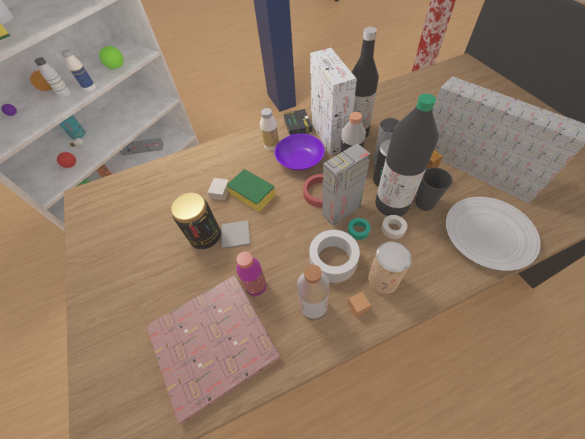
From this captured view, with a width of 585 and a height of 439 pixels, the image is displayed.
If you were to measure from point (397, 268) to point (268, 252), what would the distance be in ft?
1.011

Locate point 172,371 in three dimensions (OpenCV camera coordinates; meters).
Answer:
(-0.230, 0.292, 0.597)

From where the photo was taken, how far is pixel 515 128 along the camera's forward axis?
68.9 cm

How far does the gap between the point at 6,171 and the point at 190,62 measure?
1.695m

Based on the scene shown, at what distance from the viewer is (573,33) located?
2.799ft

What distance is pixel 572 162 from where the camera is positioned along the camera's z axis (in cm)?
84.8

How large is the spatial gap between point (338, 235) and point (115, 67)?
111.2cm

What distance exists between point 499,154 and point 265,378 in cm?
73.9

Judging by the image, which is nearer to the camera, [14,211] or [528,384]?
[528,384]

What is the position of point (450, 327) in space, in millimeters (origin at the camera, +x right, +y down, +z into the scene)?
(632, 433, 1245)

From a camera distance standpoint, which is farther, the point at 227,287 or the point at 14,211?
the point at 14,211

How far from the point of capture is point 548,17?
89.3 centimetres

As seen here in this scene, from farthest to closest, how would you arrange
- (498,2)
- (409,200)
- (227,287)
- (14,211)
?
(14,211), (498,2), (409,200), (227,287)

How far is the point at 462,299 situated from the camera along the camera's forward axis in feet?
2.167

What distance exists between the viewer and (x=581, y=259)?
1367 mm

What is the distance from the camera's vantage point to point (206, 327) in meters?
0.640

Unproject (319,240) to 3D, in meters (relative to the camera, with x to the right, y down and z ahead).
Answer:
(0.063, 0.048, 0.708)

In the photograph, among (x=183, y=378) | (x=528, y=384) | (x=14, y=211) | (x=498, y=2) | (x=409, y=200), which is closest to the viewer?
(x=183, y=378)

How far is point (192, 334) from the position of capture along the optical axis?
63.5cm

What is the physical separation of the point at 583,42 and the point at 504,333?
100.1 cm

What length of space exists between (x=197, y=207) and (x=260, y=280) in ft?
0.695

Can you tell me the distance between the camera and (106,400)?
59.7 cm

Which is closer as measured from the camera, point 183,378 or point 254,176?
point 183,378
